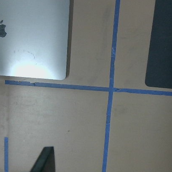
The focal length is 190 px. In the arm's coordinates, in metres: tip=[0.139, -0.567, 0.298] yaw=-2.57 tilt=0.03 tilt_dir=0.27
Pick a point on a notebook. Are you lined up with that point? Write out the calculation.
Notebook: pixel (13, 28)
Where the gripper would land: (107, 93)
Offset right in the picture ≈ -0.209 m
Offset up in the picture ≈ 0.150 m
Picture right, in the arm's axes = (cos(yaw), sin(yaw)) = (cos(-2.57), sin(-2.57)) = (-0.841, -0.541)
Picture up, in the arm's axes = (-sin(yaw), cos(yaw)) = (0.541, -0.841)
Move = offset right × picture right + offset up × picture up = -0.209 × (-0.841, -0.541) + 0.150 × (0.541, -0.841) = (0.257, -0.013) m
Target = tip + move = (0.139, -0.567) + (0.257, -0.013) = (0.396, -0.580) m
Length of the move = √(0.257² + (-0.013)²) = 0.257 m
Lined up (within 0.02 m)? 0.257 ≥ 0.02, so no
